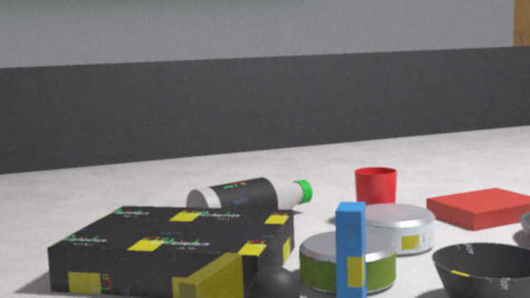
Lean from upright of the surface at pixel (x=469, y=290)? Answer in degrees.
22
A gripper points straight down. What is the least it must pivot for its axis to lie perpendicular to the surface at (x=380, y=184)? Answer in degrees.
88
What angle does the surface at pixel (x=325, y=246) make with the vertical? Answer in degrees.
90
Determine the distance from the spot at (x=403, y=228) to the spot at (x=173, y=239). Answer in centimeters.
22.2
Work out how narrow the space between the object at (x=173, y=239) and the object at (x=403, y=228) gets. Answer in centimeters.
5.9
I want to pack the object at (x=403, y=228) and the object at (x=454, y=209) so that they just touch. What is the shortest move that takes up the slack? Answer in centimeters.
6.0
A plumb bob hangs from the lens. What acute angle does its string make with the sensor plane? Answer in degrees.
9
